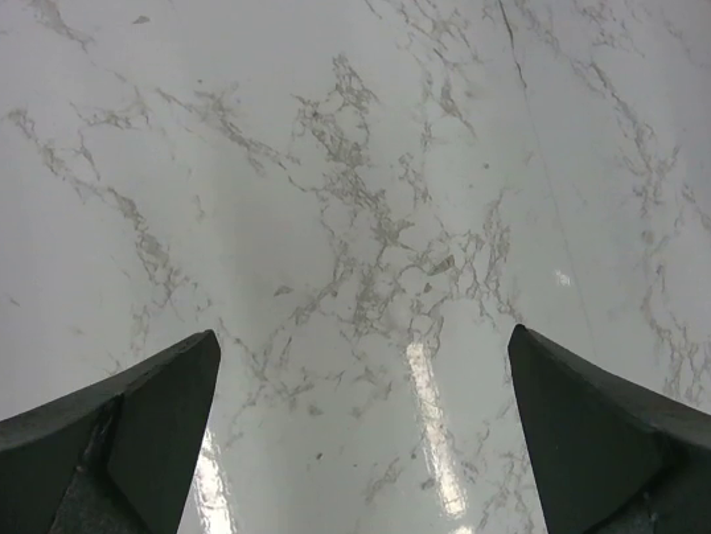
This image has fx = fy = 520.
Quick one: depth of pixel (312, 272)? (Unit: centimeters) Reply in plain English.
It's about 39.2cm away.

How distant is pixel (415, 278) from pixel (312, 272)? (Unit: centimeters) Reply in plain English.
8.1cm or so.

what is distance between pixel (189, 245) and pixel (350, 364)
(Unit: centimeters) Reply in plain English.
The distance is about 14.7cm.

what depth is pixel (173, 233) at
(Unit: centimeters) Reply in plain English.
37.8cm, roughly.

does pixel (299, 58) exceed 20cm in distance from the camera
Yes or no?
Yes

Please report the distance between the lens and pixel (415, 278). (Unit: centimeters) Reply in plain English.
Depth: 40.6cm.

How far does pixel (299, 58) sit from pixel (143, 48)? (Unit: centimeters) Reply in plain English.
11.6cm or so.

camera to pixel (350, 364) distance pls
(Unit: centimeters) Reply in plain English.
The depth is 39.0cm.

